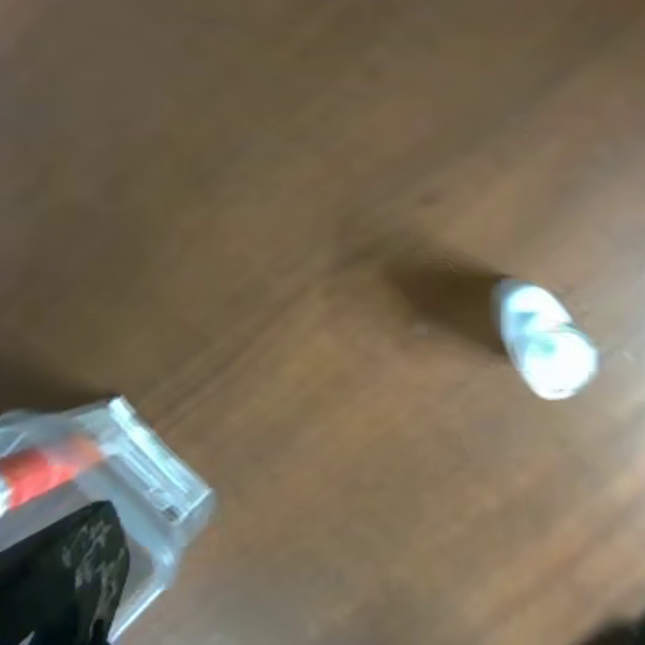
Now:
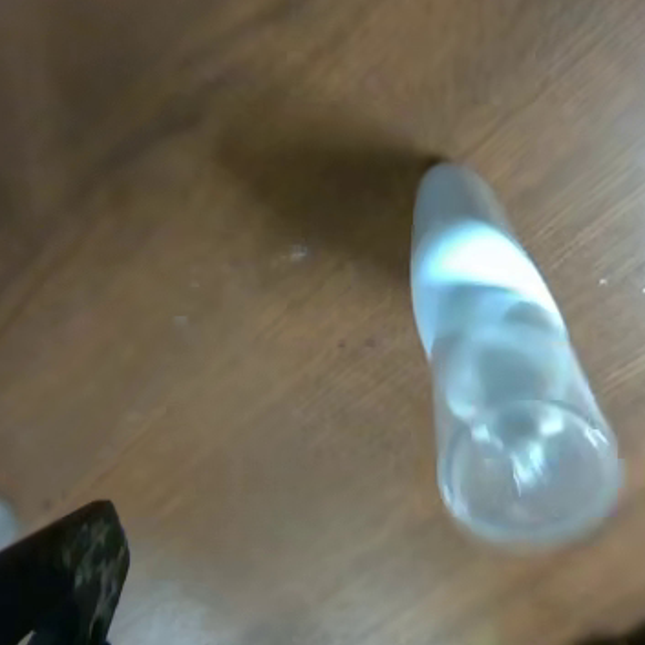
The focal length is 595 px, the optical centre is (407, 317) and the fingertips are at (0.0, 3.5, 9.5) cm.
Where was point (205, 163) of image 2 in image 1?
[376, 277]
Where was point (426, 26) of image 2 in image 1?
[506, 210]
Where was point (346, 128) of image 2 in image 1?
[459, 260]
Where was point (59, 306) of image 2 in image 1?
[280, 354]
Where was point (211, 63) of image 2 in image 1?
[388, 225]
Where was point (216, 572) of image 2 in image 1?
[339, 561]
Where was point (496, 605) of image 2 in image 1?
[540, 589]
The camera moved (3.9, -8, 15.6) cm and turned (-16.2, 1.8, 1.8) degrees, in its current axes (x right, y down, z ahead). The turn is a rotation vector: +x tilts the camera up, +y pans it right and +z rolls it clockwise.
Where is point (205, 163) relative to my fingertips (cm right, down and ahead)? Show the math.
Same point in image 1: (376, 277)
Lens distortion: small
Corrected for the turn = (376, 277) rotated by (16.2, -1.8, -1.8) degrees = (350, 101)
Shift in x = 350 - 205 = 145 px
Pixels from centre = 350 - 407 = -57 px
Depth = (focal length * move right - pixels from centre * move ahead) / shift = (595 * 3.9 - (-57) * 15.6) / 145 = (2320.5 - (-889.2)) / 145 = 3209.7 / 145 = 22.1 cm
Right of the camera = (x - centre x) * depth / focal length = (205 - 407) * 22.1 / 595 = -7.5 cm
Down from the camera = (y - centre y) * depth / focal length = (163 - 317) * 22.1 / 595 = -5.7 cm
Offset = (right, down, depth) - fingertips = (-7.5, -5.7, 22.1) - (0.0, 3.5, 9.5) = (-7.5, -9.2, 12.6) cm
Would the fingertips close on that exact spot? no
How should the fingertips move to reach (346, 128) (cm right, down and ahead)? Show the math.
Same point in image 1: (459, 260)
Lens distortion: small
Corrected for the turn = (459, 260) rotated by (16.2, -1.8, -1.8) degrees = (438, 79)
Shift in x = 438 - 346 = 92 px
Pixels from centre = 438 - 407 = 31 px
Depth = (focal length * move right - pixels from centre * move ahead) / shift = (595 * 3.9 - 31 * 15.6) / 92 = (2320.5 - 483.6) / 92 = 1836.9 / 92 = 20.0 cm
Right of the camera = (x - centre x) * depth / focal length = (346 - 407) * 20.0 / 595 = -2.1 cm
Down from the camera = (y - centre y) * depth / focal length = (128 - 317) * 20.0 / 595 = -6.4 cm
Offset = (right, down, depth) - fingertips = (-2.1, -6.4, 20.0) - (0.0, 3.5, 9.5) = (-2.1, -9.9, 10.5) cm
Would the fingertips close on that exact spot? no
